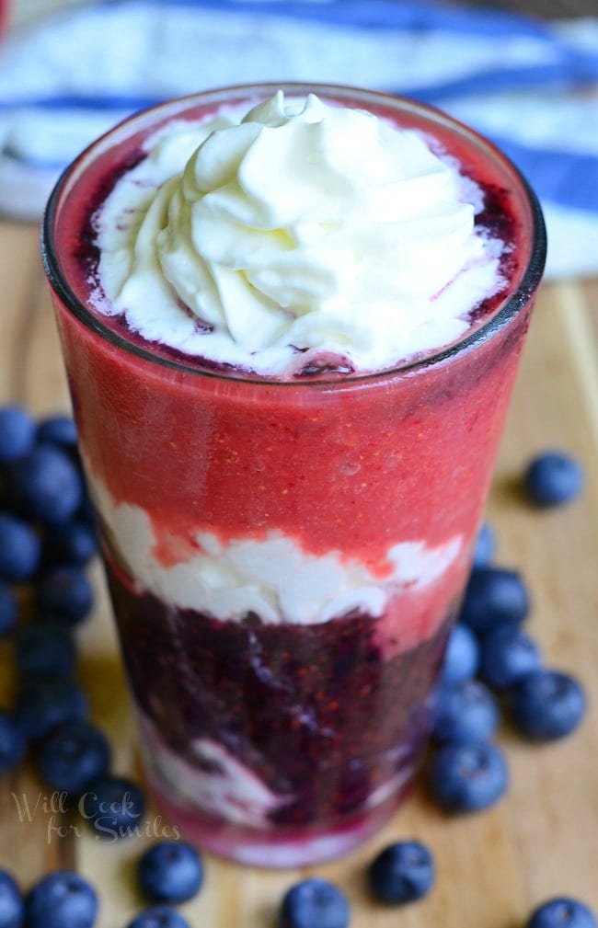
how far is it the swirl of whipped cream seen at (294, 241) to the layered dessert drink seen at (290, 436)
1.3 inches
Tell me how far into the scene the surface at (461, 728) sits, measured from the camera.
15.6 inches
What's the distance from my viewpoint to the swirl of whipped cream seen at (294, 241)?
11.5 inches
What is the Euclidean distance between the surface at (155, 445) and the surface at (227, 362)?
0.9 inches
